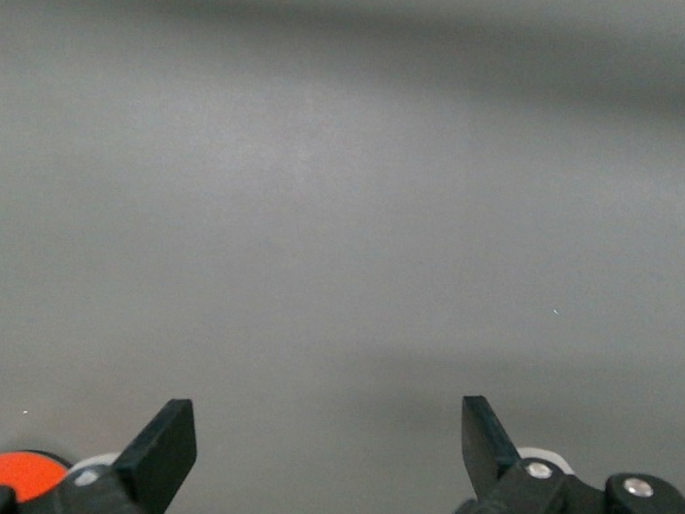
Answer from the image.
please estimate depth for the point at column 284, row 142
60.4 centimeters.
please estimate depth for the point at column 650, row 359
59.9 centimeters.
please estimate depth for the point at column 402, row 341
61.2 centimeters.
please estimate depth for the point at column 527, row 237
59.8 centimeters.
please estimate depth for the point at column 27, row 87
61.4 centimeters.
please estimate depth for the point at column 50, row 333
63.3 centimeters.
